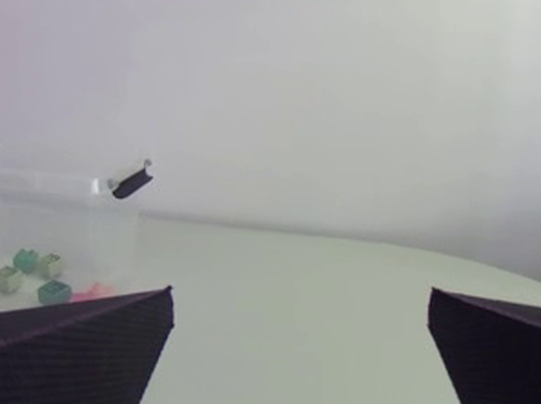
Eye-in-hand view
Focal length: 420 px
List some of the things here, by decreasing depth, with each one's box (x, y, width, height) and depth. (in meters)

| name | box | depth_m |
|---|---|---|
| green small block | [38, 280, 35, 26] | 0.403 |
| green small block | [38, 253, 26, 27] | 0.391 |
| green small block | [13, 249, 27, 26] | 0.387 |

